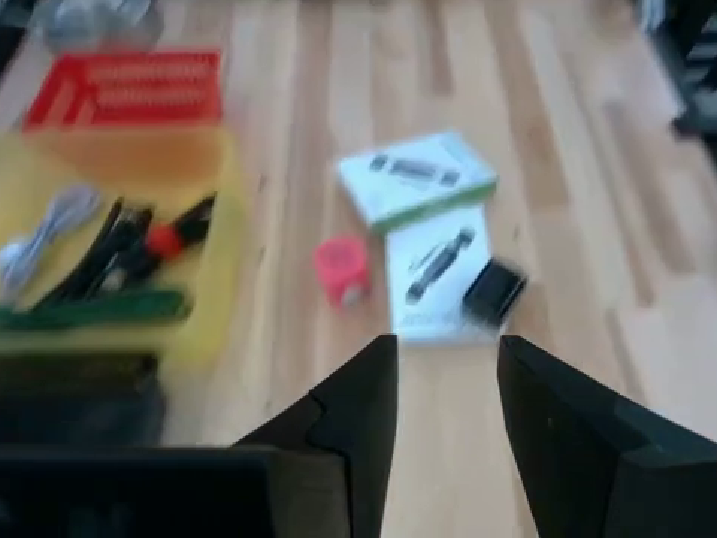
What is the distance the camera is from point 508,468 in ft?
1.018

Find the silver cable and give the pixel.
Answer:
(39, 247)

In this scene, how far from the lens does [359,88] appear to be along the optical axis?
515mm

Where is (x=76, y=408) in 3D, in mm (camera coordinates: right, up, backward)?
(-195, -97, -355)

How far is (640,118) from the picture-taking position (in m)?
0.464

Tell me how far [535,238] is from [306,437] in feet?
1.233

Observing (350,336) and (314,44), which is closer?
(350,336)

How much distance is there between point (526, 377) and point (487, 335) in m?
0.277

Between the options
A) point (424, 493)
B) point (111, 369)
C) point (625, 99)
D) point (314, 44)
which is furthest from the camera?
point (314, 44)

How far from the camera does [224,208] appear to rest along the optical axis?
0.381 meters

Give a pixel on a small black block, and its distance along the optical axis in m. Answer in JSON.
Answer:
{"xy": [493, 292], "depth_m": 0.325}

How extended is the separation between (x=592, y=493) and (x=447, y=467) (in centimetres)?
27.4

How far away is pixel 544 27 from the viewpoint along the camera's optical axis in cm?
55.2

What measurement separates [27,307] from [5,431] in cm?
9.9

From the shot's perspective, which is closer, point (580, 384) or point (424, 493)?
point (580, 384)

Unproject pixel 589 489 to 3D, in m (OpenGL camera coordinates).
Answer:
(0.031, -0.030, -0.062)

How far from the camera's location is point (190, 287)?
400 millimetres

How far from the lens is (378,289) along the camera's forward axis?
0.389m

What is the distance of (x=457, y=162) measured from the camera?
0.420 m
